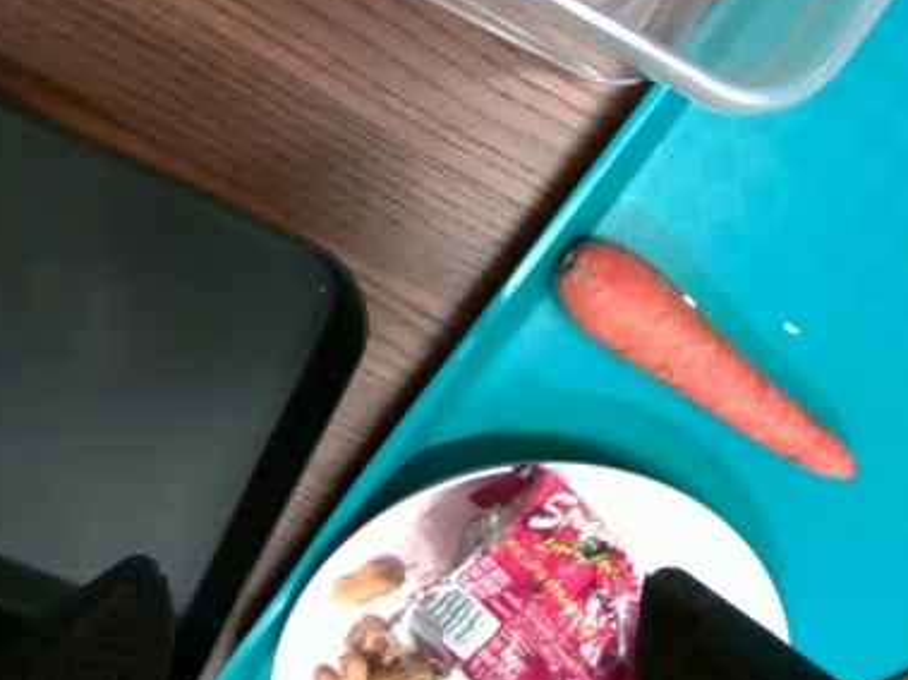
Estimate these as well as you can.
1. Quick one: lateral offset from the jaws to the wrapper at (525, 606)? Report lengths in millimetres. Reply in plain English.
Compared with the fingertips, the wrapper at (525, 606) sits off to the side by 41 mm to the right.
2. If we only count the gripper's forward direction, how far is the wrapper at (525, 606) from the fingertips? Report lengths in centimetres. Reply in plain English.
Looking down the gripper's axis, the fingertips are behind the wrapper at (525, 606) by 12.6 cm.
